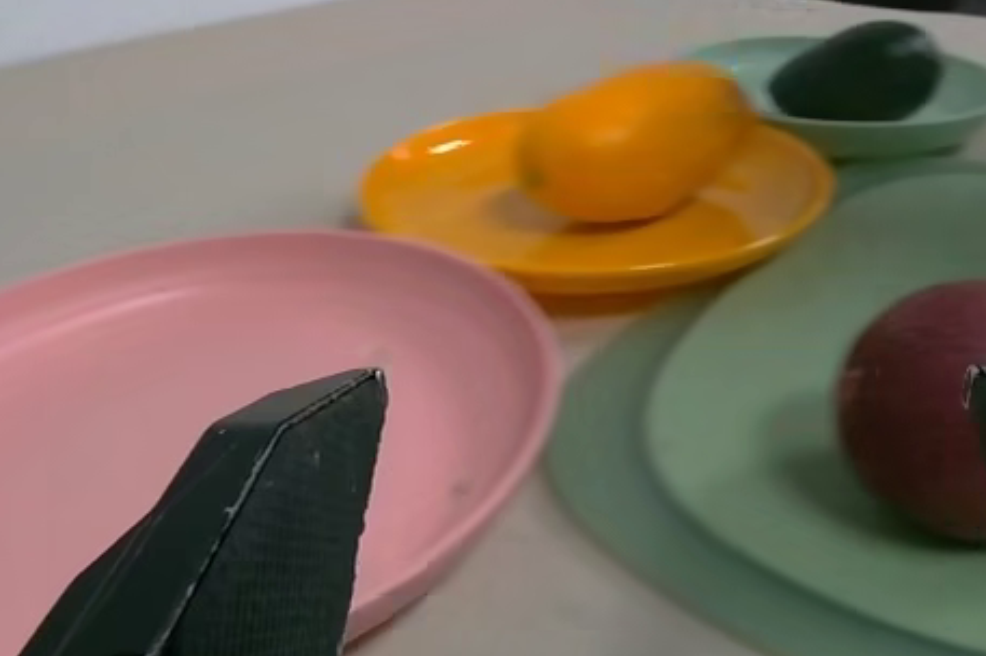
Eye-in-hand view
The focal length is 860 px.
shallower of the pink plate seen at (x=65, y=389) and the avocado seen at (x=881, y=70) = The pink plate.
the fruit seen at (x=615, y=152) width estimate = 59 mm.
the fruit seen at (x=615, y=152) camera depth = 320 mm.
